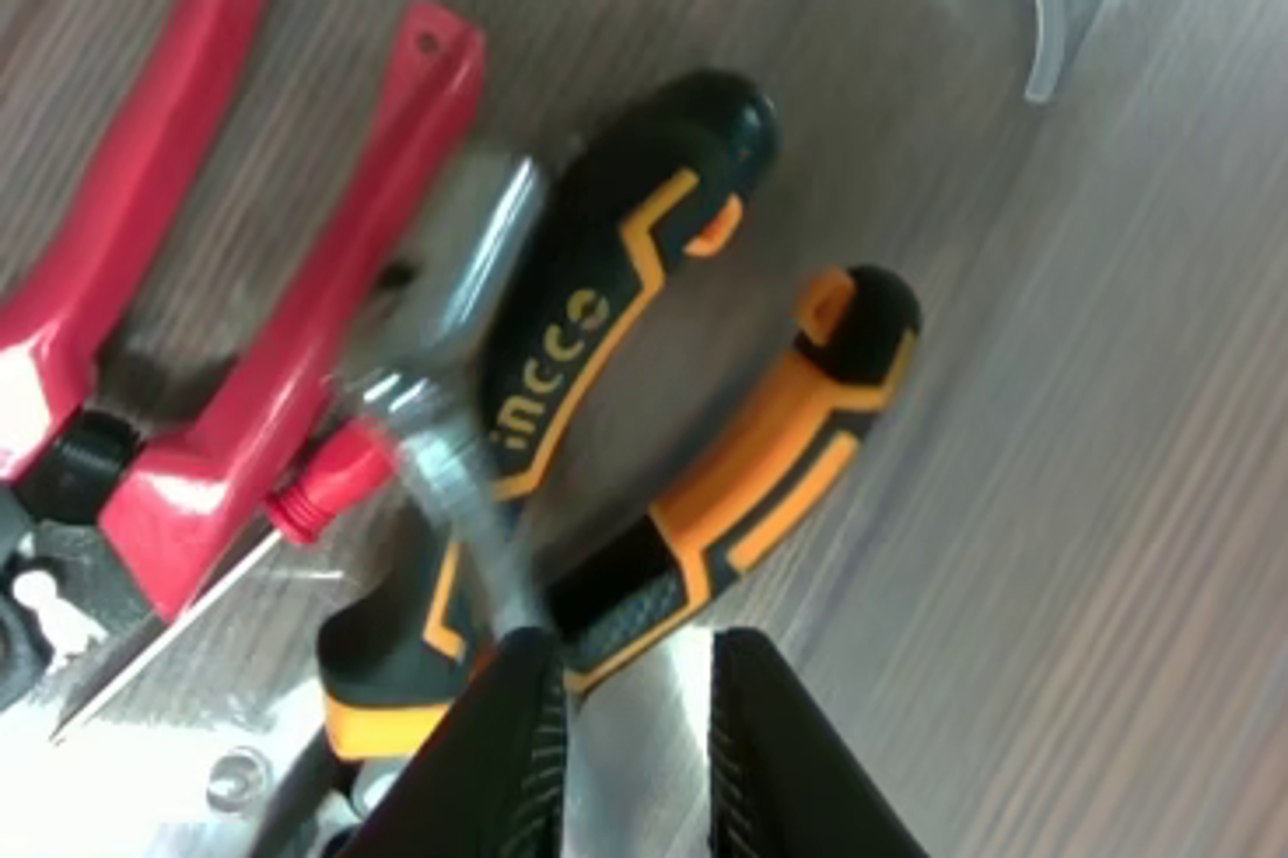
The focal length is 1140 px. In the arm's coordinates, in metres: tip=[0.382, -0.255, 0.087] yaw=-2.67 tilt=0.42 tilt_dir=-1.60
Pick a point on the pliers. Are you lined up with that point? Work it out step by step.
Pliers: pixel (64, 516)
Going straight down, the gripper lands at: (541, 481)
Gap right in the image ≈ -0.067 m
Gap up in the image ≈ -0.008 m
Image right, in the arm's axes = (cos(yaw), sin(yaw)) = (cos(-2.67), sin(-2.67)) = (-0.891, -0.454)
Image up, in the arm's axes = (-sin(yaw), cos(yaw)) = (0.454, -0.891)
Move = gap right × image right + gap up × image up = -0.067 × (-0.891, -0.454) + (-0.008) × (0.454, -0.891) = (0.056, 0.038) m
New position = tip + move = (0.382, -0.255) + (0.056, 0.038) = (0.438, -0.217) m
Distance to move = √(0.056² + 0.038²) = 0.068 m
Lined up (within 0.02 m)? 0.068 ≥ 0.02, so no
